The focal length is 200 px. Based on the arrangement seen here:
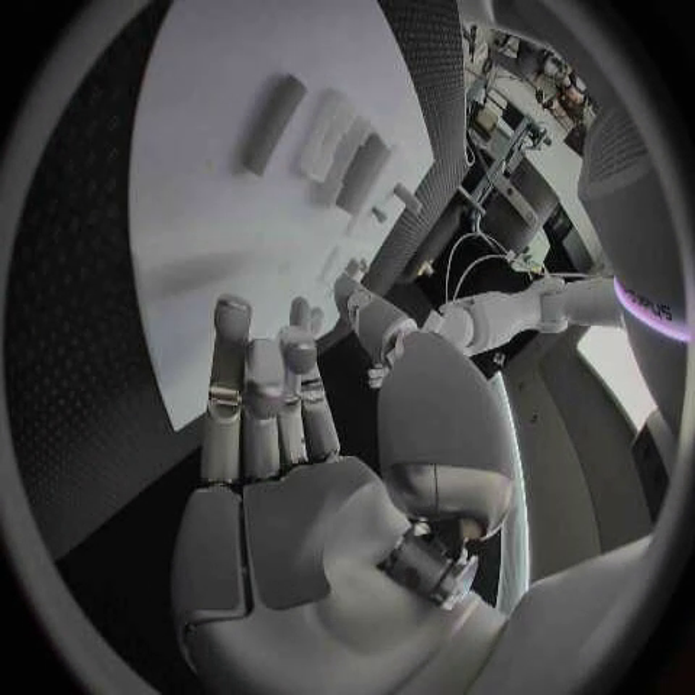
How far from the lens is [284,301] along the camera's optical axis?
0.773 feet

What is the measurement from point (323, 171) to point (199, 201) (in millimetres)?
100

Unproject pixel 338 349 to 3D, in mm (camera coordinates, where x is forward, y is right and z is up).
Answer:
(740, -15, -10)

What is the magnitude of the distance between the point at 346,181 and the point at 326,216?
0.141 ft

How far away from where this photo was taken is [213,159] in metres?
0.074

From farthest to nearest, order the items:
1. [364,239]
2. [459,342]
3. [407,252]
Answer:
[407,252]
[459,342]
[364,239]

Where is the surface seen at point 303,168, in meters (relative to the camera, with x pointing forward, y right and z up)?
(0.124, -0.030, 0.109)

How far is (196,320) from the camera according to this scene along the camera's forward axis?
13.1 centimetres

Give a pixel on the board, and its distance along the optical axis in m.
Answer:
[217, 216], 0.099 m

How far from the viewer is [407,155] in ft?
0.676

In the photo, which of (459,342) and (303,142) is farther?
(459,342)

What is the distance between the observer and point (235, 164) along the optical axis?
0.281ft

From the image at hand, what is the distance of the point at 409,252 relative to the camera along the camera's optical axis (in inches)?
24.55

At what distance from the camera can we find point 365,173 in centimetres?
13.9

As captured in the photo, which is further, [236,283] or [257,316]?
[257,316]

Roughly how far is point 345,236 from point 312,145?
0.134 m

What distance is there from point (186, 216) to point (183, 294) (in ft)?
0.152

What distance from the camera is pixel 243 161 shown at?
88 mm
